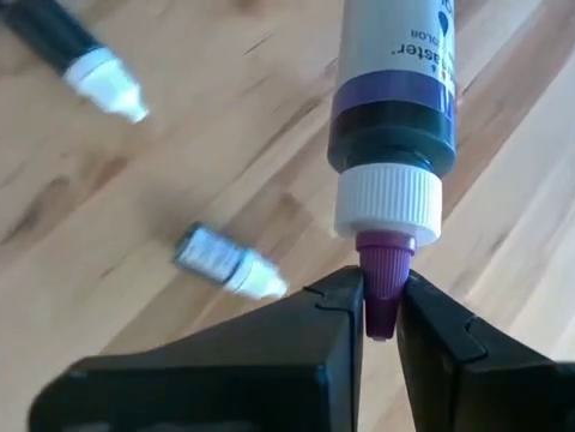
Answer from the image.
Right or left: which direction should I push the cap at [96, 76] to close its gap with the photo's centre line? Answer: Right
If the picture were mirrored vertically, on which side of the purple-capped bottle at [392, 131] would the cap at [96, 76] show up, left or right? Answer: Left
